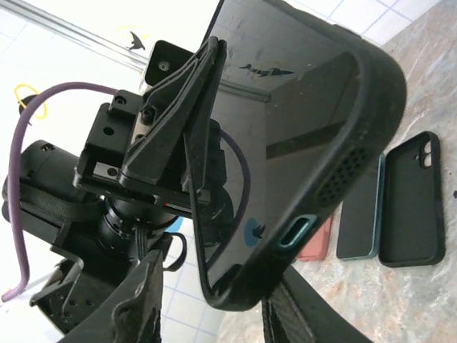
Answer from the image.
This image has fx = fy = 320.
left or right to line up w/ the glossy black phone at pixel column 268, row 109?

Right

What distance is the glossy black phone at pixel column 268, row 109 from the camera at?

8 centimetres

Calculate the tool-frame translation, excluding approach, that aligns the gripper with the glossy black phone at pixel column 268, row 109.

Right 1 centimetre / up 5 centimetres

